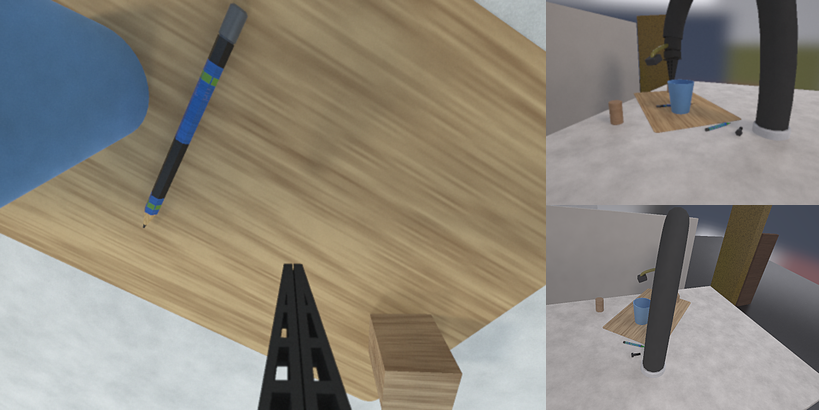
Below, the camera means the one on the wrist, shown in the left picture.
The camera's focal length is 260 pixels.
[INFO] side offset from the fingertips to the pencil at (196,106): left by 5.1 centimeters
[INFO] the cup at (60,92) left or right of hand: left
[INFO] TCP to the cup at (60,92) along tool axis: 0.6 centimeters
